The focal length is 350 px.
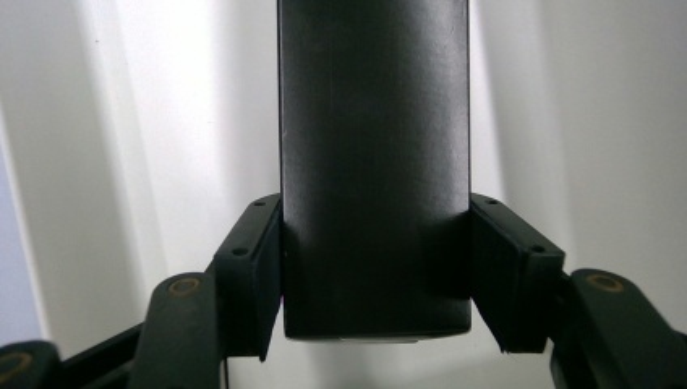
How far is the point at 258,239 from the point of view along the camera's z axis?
74 mm

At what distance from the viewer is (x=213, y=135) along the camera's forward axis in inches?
5.50

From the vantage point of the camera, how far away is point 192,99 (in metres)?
0.138

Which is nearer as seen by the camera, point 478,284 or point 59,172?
point 478,284

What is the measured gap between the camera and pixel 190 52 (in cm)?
13.7

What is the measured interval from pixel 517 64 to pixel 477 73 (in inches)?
0.71

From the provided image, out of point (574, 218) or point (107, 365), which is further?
point (574, 218)

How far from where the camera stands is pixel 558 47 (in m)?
0.148

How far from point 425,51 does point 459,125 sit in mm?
20

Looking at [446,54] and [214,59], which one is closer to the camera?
[446,54]

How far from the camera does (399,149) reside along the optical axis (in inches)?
3.42

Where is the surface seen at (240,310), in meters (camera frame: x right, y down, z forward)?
(-0.020, 0.023, 0.069)

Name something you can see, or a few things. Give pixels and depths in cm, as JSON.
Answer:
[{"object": "box", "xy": [373, 161], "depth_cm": 8.6}]

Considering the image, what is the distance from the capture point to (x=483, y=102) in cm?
15.2

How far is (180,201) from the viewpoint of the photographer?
0.140 meters

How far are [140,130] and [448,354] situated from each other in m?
0.159

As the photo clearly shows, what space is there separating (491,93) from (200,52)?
0.122m

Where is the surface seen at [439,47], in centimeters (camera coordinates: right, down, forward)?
(2.4, -3.7, 8.7)
